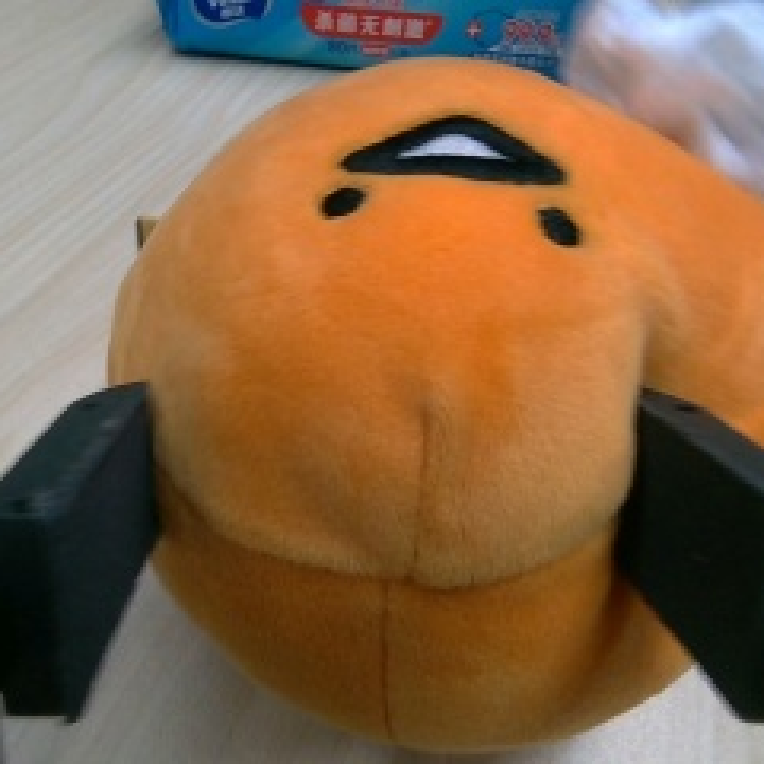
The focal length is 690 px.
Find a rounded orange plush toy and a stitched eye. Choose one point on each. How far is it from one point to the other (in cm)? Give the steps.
Rounded orange plush toy: pixel (447, 262), depth ~ 7.7 cm
Stitched eye: pixel (561, 230), depth ~ 8.3 cm
Gap across the image ~ 1.6 cm
Depth gap = 8.3 - 7.7 = 0.6 cm
Total distance = sqrt(gap across the image**2 + depth gap**2) = sqrt(1.6**2 + 0.6**2) = 1.7 cm
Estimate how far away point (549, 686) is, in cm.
8.3
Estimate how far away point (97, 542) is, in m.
0.07
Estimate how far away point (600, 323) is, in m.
0.08
